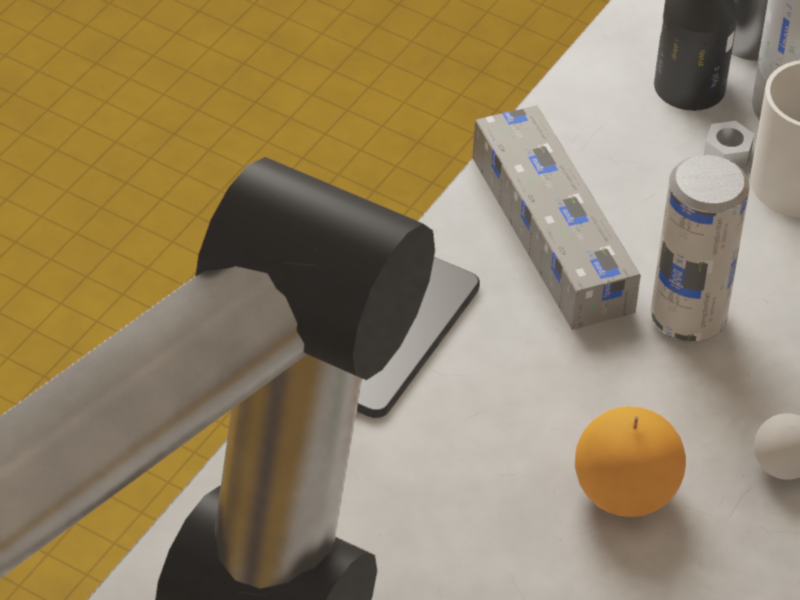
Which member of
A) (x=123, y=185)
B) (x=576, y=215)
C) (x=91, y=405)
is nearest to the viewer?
(x=91, y=405)

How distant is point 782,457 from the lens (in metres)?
1.954

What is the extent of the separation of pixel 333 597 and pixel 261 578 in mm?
42

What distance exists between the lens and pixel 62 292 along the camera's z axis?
3361 mm

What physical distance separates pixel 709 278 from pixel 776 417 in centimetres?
10.9

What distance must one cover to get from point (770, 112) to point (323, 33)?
1.619 meters

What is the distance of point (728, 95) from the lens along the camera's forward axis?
2237 millimetres

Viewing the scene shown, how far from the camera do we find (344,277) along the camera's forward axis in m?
1.544

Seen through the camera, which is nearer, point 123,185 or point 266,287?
point 266,287

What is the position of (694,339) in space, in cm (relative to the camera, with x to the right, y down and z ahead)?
(20.1, 2.7, 205.7)

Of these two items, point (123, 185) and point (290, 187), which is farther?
point (123, 185)

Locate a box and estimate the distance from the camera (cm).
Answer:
(555, 217), 208.7 cm

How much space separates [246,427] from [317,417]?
0.141 feet

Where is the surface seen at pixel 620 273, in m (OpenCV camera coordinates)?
(0.150, -0.018, 2.052)

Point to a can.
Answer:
(699,247)

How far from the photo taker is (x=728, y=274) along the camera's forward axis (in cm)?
202.2

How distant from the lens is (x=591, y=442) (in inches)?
75.81

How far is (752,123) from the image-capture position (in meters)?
2.217

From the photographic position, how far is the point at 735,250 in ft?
6.594
